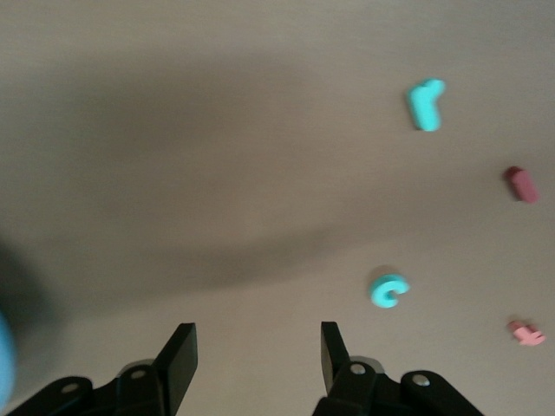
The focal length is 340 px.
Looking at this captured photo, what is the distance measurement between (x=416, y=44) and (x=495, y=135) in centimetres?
7.6

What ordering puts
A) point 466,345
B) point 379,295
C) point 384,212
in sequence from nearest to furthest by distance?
point 384,212
point 379,295
point 466,345

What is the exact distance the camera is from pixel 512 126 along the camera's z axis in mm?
196

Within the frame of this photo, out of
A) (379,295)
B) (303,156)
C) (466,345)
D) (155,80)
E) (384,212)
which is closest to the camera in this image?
(155,80)

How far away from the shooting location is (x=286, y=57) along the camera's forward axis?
16.7 cm

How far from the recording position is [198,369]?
0.262 metres

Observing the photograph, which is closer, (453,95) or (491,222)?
(453,95)

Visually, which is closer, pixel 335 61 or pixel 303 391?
pixel 335 61

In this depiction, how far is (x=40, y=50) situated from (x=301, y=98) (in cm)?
12.5

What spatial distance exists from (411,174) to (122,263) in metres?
0.188

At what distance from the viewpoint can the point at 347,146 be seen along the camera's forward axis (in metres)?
0.191

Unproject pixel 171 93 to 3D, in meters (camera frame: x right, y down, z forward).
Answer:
(-0.055, -0.060, 0.168)

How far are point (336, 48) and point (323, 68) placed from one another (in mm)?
11

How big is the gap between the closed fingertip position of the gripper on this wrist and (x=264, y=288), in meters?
0.068

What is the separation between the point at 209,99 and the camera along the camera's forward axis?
172mm

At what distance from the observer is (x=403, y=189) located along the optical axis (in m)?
0.208

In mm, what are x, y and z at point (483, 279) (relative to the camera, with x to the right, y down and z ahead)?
(153, 51, 251)

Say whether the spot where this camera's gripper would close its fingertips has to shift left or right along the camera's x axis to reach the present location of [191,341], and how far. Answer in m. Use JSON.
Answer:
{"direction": "left", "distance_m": 0.030}

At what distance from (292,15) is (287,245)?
0.426 feet

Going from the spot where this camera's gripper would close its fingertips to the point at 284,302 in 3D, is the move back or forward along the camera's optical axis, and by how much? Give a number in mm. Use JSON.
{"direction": "forward", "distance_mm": 75}

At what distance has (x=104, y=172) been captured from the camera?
0.183 m

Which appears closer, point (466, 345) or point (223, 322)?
point (223, 322)

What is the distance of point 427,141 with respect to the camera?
0.195 m

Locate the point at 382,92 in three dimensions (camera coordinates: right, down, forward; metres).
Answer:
(0.055, -0.064, 0.179)

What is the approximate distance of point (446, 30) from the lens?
168 millimetres

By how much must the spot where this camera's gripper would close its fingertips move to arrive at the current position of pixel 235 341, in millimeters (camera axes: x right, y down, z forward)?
(-23, 35, 88)

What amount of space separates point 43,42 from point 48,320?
0.174 m
